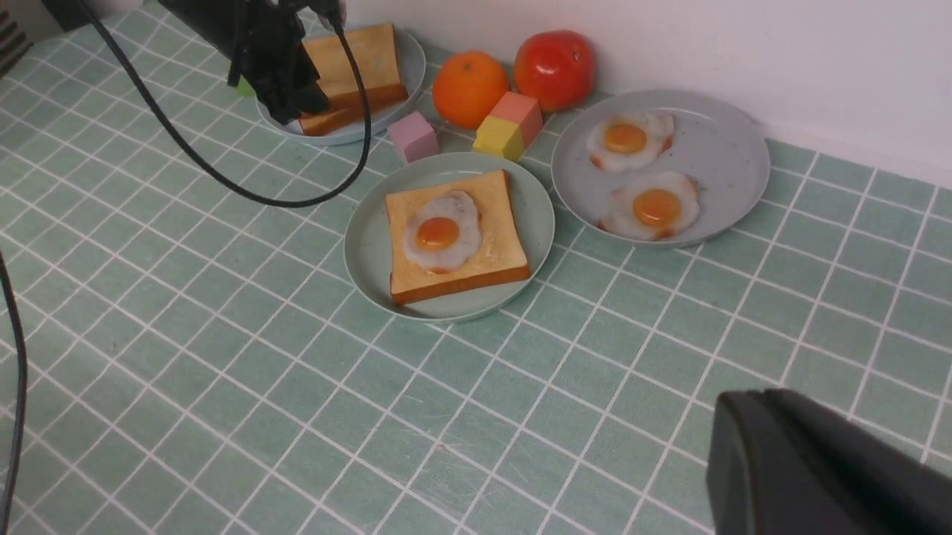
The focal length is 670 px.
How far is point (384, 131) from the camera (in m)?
0.70
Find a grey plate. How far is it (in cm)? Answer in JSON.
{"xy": [718, 151], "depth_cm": 61.0}
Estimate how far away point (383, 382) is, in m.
0.53
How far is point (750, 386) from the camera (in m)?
0.48
